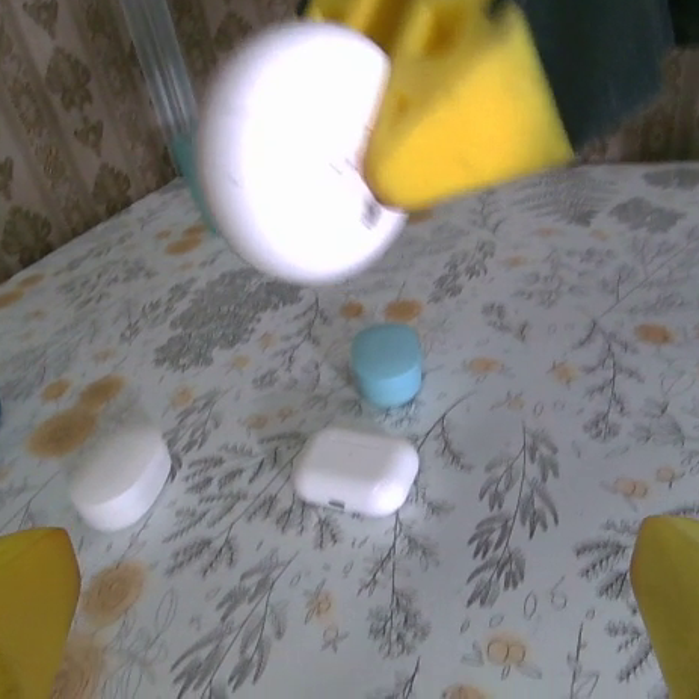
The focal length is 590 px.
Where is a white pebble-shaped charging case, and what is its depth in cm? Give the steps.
Pixel: (292, 103)
Opposite edges: (283, 24), (310, 284)
Span in pixels = sqrt((310 - 283)^2 + (284 - 24)^2) = 261 px
True span: about 4.8 cm
Depth = focal length * true span / span in pixels = 590 * 4.8 / 261 = 10.9 cm
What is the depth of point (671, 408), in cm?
30.3
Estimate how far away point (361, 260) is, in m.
0.122
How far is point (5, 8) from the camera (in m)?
0.610
